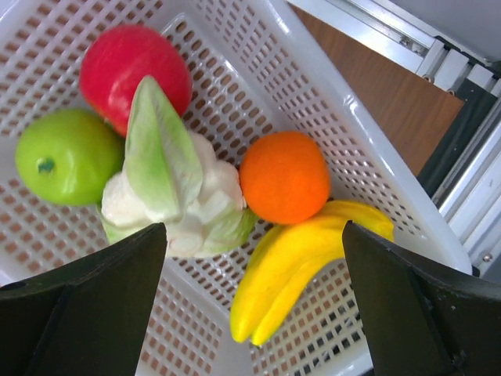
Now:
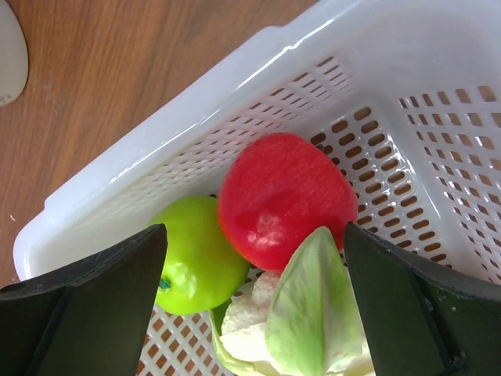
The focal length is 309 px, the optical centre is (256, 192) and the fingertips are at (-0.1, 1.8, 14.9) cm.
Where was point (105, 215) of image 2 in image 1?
out of view
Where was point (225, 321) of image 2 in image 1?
[103, 195]
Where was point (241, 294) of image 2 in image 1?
[117, 172]
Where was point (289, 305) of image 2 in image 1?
[138, 143]
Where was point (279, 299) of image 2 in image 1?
[131, 141]
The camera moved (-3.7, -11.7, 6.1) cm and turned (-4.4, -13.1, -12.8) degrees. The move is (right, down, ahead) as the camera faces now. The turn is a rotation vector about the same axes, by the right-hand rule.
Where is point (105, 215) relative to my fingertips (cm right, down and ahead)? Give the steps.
In image 1: out of view, so can't triangulate
Depth by eye ≈ 17.7 cm
Right of the camera ≈ -8.8 cm
Down from the camera ≈ 1.3 cm
From the fingertips = (right, down, depth) − fingertips = (-8.8, 1.3, 17.7) − (-0.1, 1.8, 14.9) = (-8.7, -0.5, 2.8) cm
Would closing now pinch that exact spot? no
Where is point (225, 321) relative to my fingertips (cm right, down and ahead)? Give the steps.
In image 1: (103, 195)
Lens distortion: small
Without the rotation = (103, 195) rotated by (4.4, 13.1, 12.8) degrees = (188, 148)
Parallax in y = 148 − 321 = -173 px
Pixels from centre = 148 − 192 = -44 px
Depth = (focal length × move down − pixels from centre × move ahead) / parallax = (309 × (-11.7) − (-44) × 6.1) / (-173) = (-3615.3 − (-268.4)) / (-173) = -3346.9 / (-173) = 19.3 cm
Right of the camera = (x − centre x) × depth / focal length = (225 − 256) × 19.3 / 309 = -1.9 cm
Down from the camera = (y − centre y) × depth / focal length = (321 − 192) × 19.3 / 309 = 8.1 cm
From the fingertips = (right, down, depth) − fingertips = (-1.9, 8.1, 19.3) − (-0.1, 1.8, 14.9) = (-1.8, 6.3, 4.4) cm
Would closing now pinch that exact spot? no
